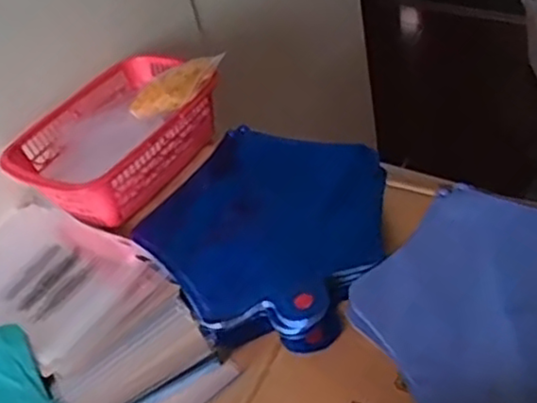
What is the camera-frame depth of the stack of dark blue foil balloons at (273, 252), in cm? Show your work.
Edge pixels: (130, 236), (382, 236)
Real span parallel to the image plane ~ 24.0 cm
Apparent span = 382 - 130 = 252 px
Focal length ~ 680 px
Depth = focal length * real span / apparent span = 680 * 24.0 / 252 = 64.8 cm
